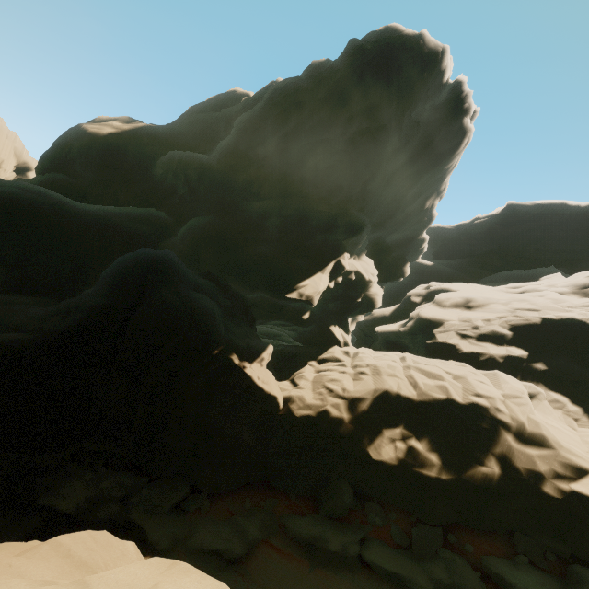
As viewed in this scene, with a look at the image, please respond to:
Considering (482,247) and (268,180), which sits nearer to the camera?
(268,180)

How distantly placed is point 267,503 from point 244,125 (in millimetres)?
24283

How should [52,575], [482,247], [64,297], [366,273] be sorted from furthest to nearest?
1. [482,247]
2. [366,273]
3. [64,297]
4. [52,575]

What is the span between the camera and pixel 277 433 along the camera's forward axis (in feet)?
43.9

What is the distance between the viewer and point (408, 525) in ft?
37.9

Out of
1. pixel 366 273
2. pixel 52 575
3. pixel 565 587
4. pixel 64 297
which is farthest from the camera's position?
pixel 366 273

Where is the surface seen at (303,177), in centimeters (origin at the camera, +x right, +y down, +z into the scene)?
(64, -856, 2148)

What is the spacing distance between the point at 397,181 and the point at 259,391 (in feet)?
72.1

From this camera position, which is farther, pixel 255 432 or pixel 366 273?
pixel 366 273

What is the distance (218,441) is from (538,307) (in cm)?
2238

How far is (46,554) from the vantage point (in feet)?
15.4

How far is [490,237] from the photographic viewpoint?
152 ft

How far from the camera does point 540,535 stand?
11188 mm

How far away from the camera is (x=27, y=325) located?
410 inches

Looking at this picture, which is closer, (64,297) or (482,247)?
(64,297)

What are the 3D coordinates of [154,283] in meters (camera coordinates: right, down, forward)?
(-5.48, -0.41, 11.51)

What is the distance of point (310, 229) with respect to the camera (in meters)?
18.2

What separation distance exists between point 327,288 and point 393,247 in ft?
63.0

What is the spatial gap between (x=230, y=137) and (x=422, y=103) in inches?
666

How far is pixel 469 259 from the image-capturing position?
46.4 metres

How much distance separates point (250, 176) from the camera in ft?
73.6

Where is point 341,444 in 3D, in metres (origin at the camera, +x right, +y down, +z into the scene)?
(2.00, 6.35, 12.43)

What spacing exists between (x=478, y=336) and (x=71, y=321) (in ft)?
70.1
